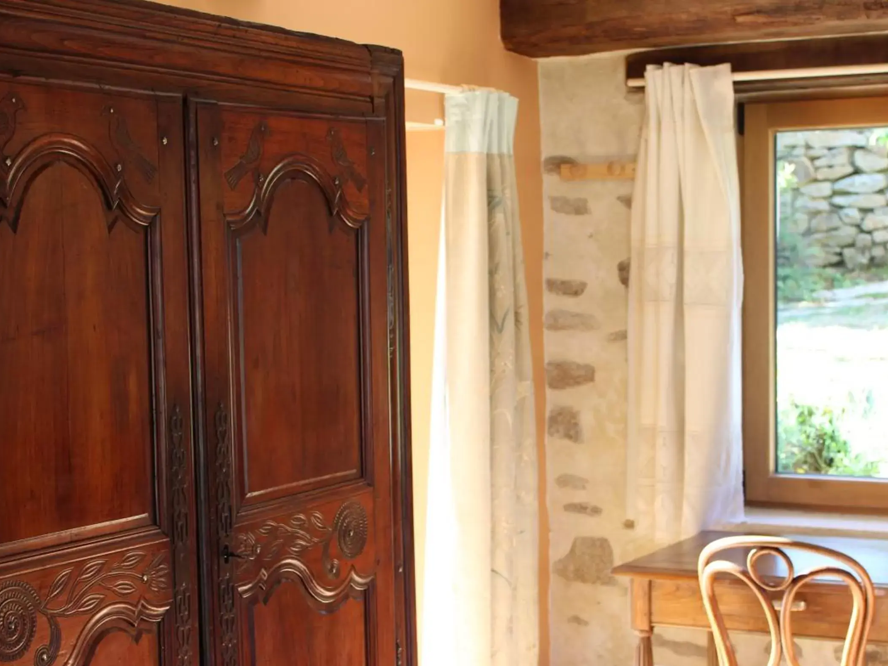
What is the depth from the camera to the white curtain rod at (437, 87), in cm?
374.8
